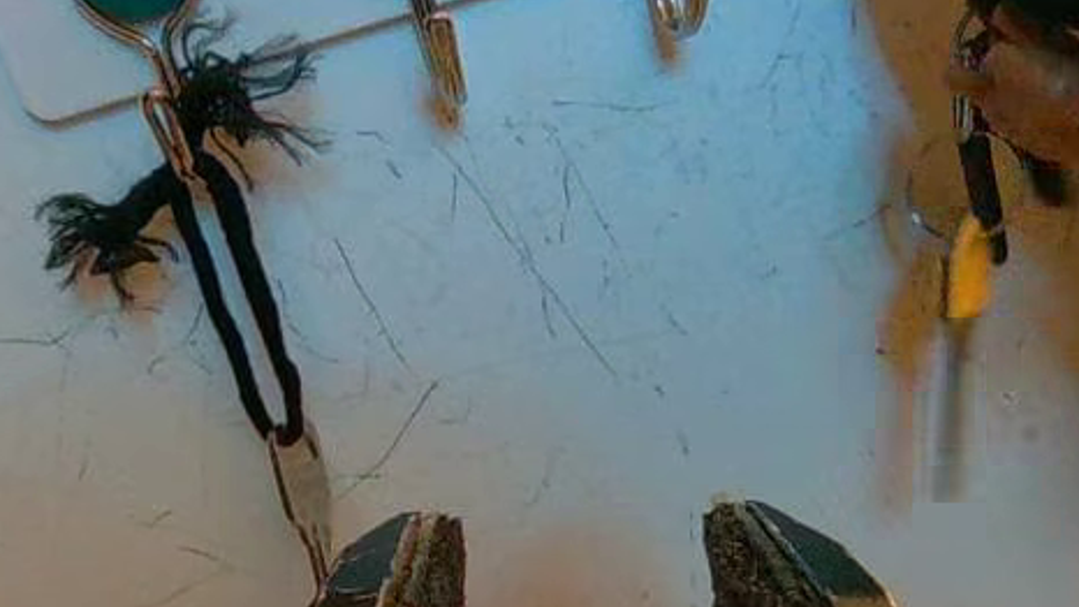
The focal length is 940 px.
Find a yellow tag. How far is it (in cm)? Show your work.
Position in the image: (969, 265)
Endpoints: (966, 319), (972, 215)
Size in the image = sqrt((972 - 966)**2 + (319 - 215)**2) = 104 px
Physical size ~ 1.7 cm
Depth = focal length * physical size / size in the image = 940 * 1.7 / 104 = 15.4 cm
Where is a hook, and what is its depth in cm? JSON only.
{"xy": [677, 17], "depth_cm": 14.6}
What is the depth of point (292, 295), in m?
0.15
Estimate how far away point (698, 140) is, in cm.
15.1
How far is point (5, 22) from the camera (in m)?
0.14
